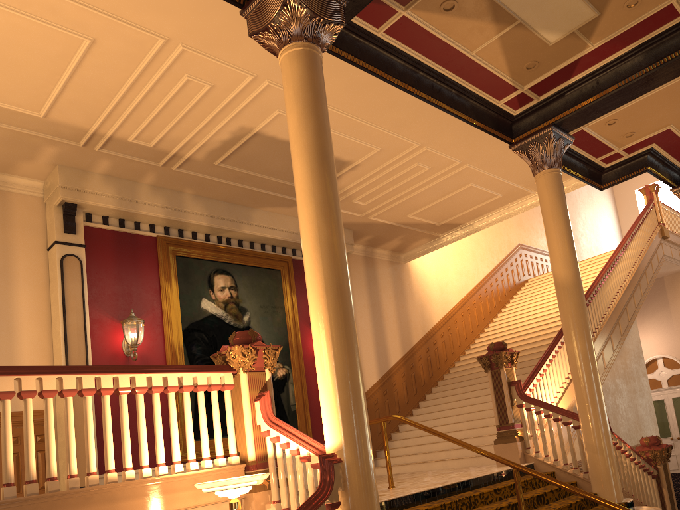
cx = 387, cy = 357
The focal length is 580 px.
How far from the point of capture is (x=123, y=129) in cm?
705

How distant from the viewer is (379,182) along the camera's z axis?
9.49m

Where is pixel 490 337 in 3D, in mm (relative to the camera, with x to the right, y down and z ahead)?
(2625, -507, 14482)

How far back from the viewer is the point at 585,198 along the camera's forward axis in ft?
72.4

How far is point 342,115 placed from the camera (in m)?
7.43

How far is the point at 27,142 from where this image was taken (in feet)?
23.0

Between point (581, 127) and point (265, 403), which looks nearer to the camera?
point (265, 403)

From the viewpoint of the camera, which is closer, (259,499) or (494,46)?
(259,499)

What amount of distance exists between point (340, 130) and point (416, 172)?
6.22 feet

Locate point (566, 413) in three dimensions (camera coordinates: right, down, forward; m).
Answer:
(2.42, 0.74, 7.70)

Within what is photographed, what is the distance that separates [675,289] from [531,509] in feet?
41.7

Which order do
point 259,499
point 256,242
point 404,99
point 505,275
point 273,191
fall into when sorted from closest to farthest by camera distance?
point 259,499
point 404,99
point 273,191
point 256,242
point 505,275

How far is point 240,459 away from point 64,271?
439cm

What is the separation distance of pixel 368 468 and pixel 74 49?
504 centimetres

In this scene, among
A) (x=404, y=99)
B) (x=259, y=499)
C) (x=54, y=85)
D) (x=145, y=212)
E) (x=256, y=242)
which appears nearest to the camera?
(x=259, y=499)

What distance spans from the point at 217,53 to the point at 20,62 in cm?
190

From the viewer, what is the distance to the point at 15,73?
585 cm

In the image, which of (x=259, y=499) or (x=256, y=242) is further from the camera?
(x=256, y=242)

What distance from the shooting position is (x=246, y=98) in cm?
680

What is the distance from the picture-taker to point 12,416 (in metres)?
7.17

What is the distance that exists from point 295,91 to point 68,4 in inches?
92.7

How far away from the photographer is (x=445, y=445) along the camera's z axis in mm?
10318

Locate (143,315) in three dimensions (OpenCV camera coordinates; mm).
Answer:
(-3530, -613, 8410)
